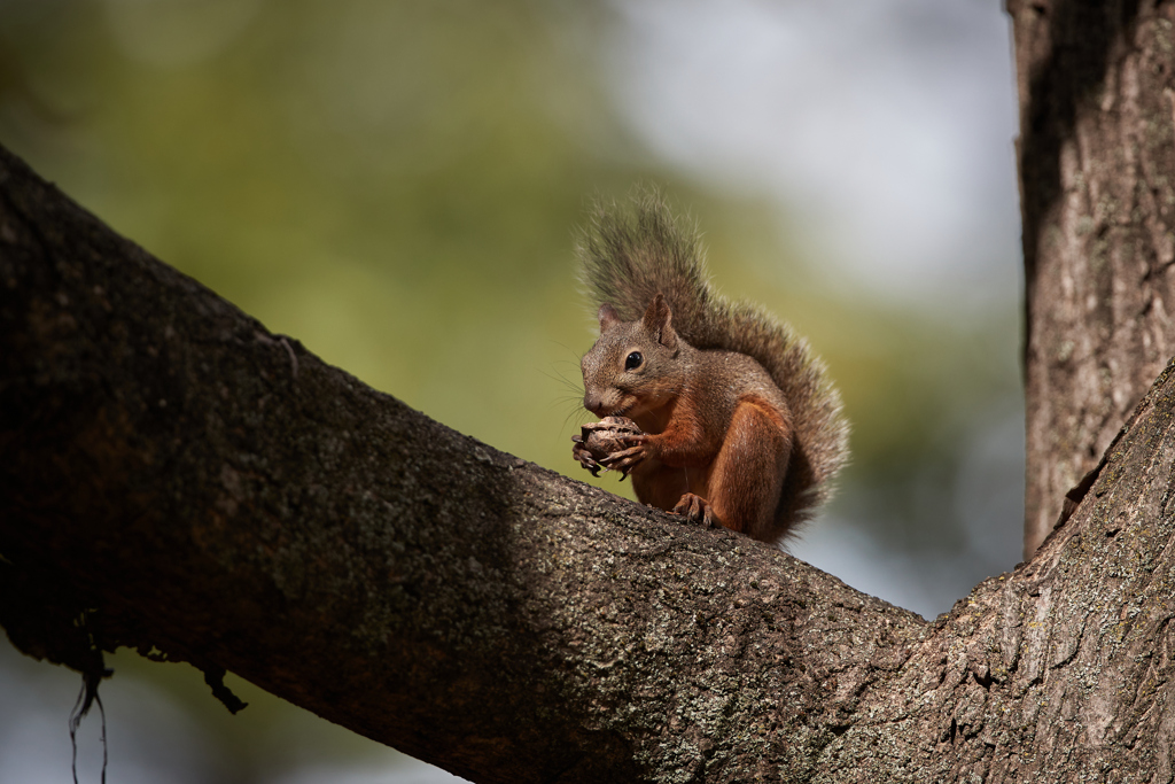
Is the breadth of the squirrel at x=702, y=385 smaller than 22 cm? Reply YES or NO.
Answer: YES
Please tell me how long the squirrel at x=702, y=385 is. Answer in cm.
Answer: The span of the squirrel at x=702, y=385 along its longest direction is 21.4 cm.
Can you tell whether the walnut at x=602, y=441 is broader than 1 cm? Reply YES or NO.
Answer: YES
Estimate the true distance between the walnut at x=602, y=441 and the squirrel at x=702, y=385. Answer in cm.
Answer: The vector from the walnut at x=602, y=441 to the squirrel at x=702, y=385 has a length of 9.3 cm.
